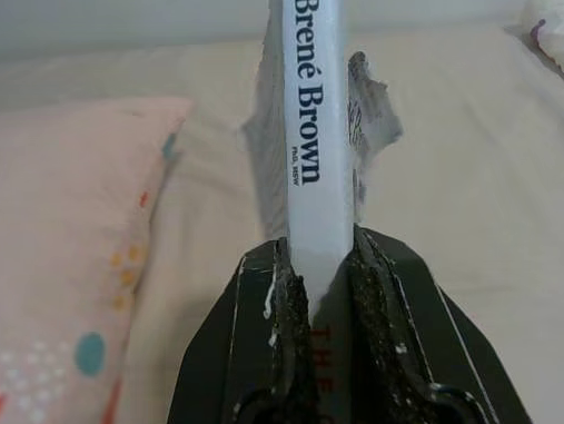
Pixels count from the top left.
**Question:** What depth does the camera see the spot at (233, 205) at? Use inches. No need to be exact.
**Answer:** Roughly 21 in from the viewpoint.

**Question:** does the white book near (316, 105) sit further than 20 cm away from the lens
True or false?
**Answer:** false

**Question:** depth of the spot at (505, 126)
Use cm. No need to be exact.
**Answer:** 62 cm from the camera.

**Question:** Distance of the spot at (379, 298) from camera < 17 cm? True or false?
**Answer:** true

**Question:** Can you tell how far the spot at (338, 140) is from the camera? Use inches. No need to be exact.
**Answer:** Looks like 3 in.

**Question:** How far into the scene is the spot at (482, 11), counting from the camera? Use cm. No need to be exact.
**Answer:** It's about 85 cm away.

